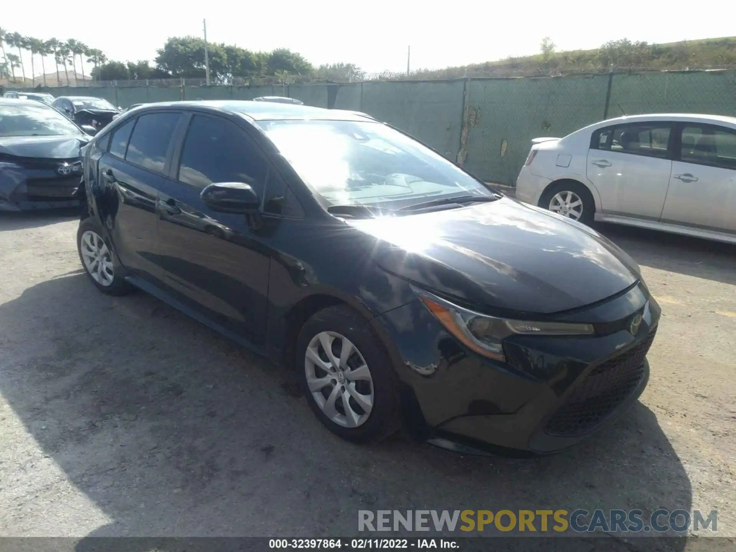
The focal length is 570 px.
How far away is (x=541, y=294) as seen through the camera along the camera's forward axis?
2.48 meters

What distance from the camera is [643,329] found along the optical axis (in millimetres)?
2709

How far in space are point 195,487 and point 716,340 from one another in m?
3.75

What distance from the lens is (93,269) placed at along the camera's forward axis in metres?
5.05

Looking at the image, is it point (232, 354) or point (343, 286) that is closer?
point (343, 286)

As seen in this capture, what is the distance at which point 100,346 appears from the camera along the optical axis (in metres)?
4.04

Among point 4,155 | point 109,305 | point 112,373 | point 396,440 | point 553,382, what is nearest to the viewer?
point 553,382

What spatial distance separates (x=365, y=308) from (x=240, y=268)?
1.02m

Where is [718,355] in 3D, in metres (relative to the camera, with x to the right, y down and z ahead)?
(2.43, 0.55, 3.95)

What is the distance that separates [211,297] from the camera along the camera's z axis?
141 inches

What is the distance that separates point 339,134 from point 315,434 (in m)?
1.92

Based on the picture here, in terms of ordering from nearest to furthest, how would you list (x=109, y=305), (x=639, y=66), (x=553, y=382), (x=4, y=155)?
(x=553, y=382) < (x=109, y=305) < (x=4, y=155) < (x=639, y=66)

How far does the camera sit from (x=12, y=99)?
9406mm

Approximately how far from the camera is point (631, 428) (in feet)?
10.1

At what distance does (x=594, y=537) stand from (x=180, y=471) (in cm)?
187

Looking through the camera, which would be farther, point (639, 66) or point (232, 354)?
point (639, 66)

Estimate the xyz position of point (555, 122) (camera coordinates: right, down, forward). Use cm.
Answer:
(347, -284, 1054)

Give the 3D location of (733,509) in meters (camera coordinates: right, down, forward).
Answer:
(1.61, 1.03, 2.51)

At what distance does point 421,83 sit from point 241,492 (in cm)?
1105

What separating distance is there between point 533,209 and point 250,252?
5.91ft

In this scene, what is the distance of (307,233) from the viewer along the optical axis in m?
2.98

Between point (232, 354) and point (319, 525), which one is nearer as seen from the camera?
point (319, 525)

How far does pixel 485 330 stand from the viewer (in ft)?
7.76
